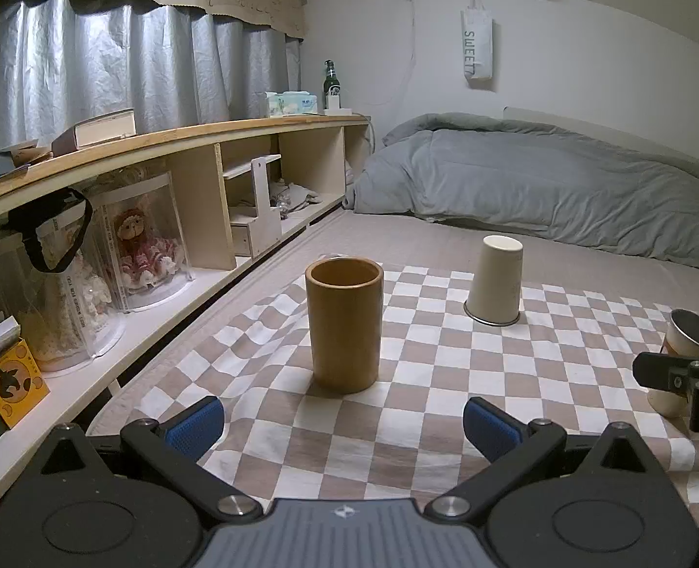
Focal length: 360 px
the spot at (584, 87) z distance from camera (centimetres) = 110.2
range to the spot at (269, 64) (centimetres) = 119.1
the spot at (188, 60) depth (centimetres) = 82.6
viewer distance to the spot at (243, 118) (centimetres) = 117.8
the spot at (94, 265) to the spot at (451, 15) dist (centimetres) = 151.8
greater camera distance (the spot at (94, 265), the spot at (615, 214)) = spot at (615, 214)
